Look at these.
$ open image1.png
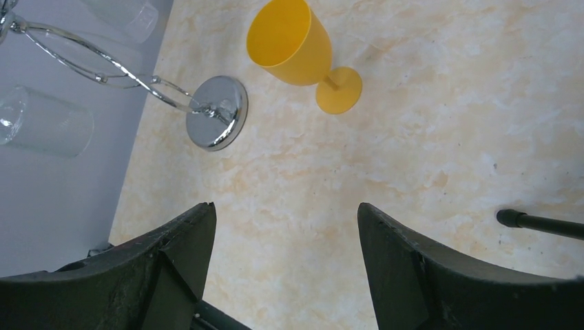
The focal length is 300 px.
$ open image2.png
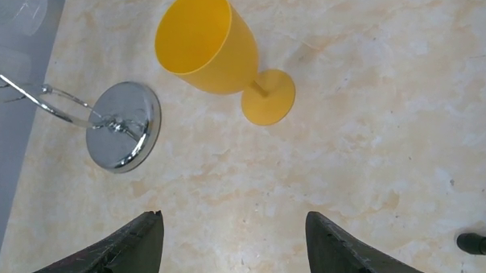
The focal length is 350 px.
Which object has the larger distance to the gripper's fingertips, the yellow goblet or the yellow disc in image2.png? The yellow disc.
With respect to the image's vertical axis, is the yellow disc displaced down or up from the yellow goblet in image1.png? Down.
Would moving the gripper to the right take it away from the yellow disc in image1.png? No.
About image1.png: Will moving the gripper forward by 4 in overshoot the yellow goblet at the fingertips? No.
